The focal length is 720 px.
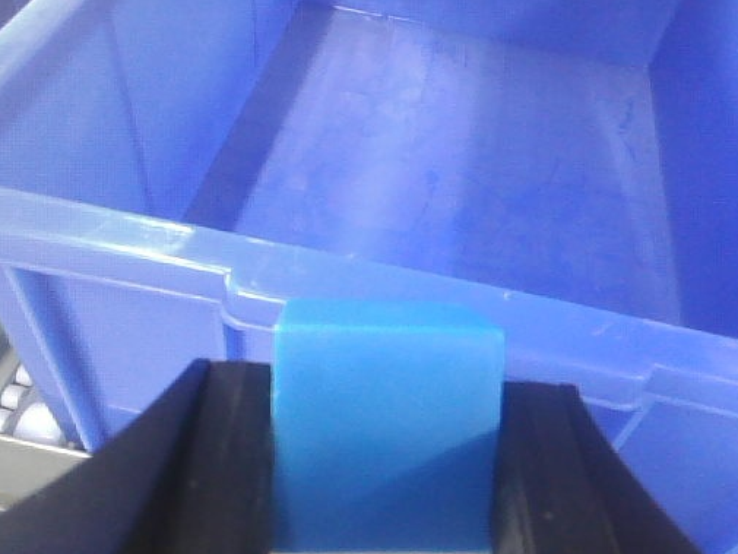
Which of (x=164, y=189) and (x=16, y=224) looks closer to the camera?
(x=16, y=224)

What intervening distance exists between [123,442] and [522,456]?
0.050 metres

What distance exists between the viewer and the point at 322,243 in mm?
447

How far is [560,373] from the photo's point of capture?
0.207 meters

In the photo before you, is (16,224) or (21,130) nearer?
(16,224)

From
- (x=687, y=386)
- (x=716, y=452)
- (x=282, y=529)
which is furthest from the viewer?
(x=716, y=452)

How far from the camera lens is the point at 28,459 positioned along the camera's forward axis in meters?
0.353

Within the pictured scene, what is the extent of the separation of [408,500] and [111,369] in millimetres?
203

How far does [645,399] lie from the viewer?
0.698 feet

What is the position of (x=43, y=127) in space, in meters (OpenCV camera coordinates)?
(-0.126, -0.058, 0.281)

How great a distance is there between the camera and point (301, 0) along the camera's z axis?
24.65 inches

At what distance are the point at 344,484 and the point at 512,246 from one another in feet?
1.225

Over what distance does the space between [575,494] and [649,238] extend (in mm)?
430

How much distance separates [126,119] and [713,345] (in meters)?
0.273

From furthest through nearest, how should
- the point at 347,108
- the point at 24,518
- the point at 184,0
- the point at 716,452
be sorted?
1. the point at 347,108
2. the point at 184,0
3. the point at 716,452
4. the point at 24,518

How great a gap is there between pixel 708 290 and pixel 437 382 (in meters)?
0.359

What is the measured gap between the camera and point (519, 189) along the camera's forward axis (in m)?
0.502

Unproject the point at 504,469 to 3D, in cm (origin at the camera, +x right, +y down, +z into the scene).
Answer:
(1.8, 2.6, 9.8)

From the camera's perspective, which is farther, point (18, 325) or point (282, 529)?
point (18, 325)

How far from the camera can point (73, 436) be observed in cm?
34.8

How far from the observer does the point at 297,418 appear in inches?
4.04

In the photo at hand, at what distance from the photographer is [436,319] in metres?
0.104

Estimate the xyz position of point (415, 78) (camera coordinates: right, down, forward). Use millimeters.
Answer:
(37, -159, 576)
